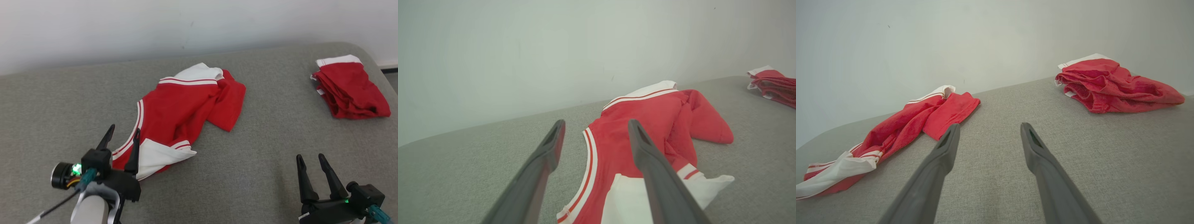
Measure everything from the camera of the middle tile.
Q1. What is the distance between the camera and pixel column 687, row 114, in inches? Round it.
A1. Looks like 10 inches.

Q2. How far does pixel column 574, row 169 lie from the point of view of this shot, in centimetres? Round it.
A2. 21 centimetres.

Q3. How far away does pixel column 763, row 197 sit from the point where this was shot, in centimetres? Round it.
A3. Roughly 17 centimetres.

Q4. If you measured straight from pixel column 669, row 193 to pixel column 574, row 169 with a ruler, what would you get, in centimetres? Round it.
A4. Just about 17 centimetres.

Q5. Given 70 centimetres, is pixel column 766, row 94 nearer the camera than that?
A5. Yes

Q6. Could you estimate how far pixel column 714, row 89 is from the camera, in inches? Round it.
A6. It's 16 inches away.

